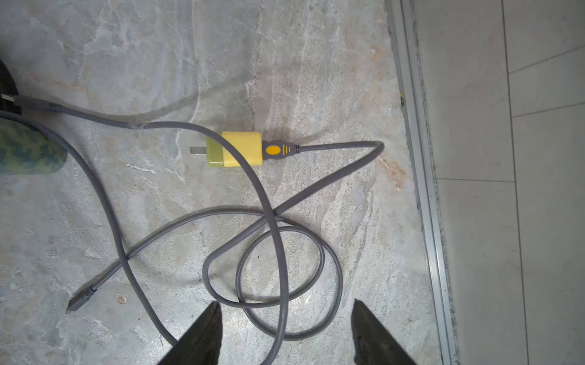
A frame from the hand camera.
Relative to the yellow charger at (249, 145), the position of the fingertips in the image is lower.
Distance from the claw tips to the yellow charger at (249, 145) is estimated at 122 millimetres.
